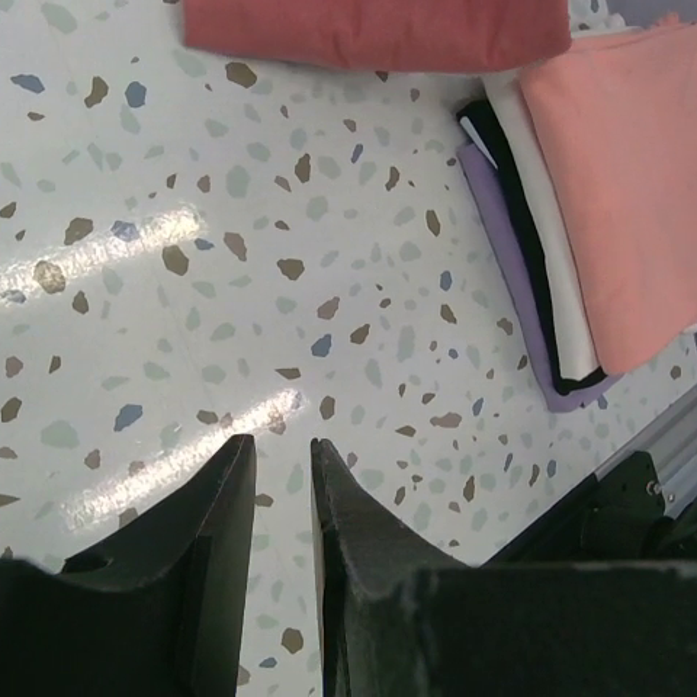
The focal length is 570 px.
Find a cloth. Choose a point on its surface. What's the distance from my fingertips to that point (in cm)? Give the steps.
Where the fingertips would meet: pixel (281, 447), depth ≈ 14.8 cm
Cloth: pixel (646, 199), depth ≈ 41.9 cm
Forward = object depth - fingertip depth = 41.9 - 14.8 = 27.1 cm
Right of the fingertips ≈ 25.8 cm
Down from the fingertips ≈ -13.9 cm
Total distance = √(forward² + right² + down²) = √(27.1² + 25.8² + (-13.9)²) = 39.9 cm
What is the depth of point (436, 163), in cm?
43.7
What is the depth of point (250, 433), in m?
0.363
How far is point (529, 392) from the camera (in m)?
0.482
